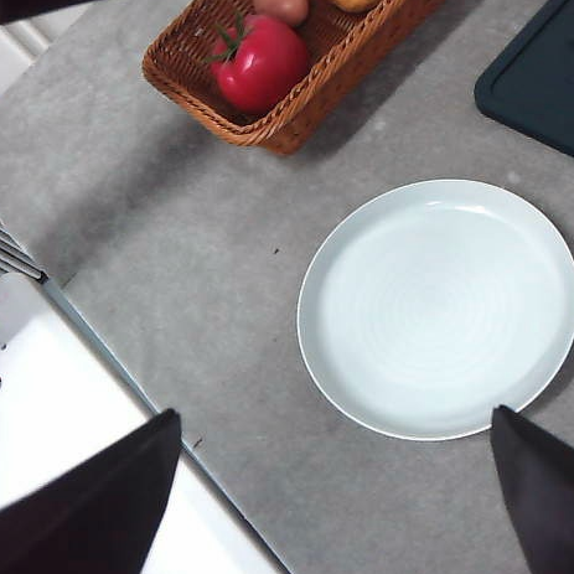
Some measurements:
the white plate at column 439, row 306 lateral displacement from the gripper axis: right by 7.0 cm
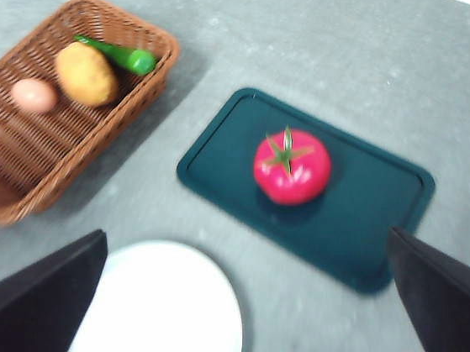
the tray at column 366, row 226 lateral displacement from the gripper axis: right by 12.9 cm
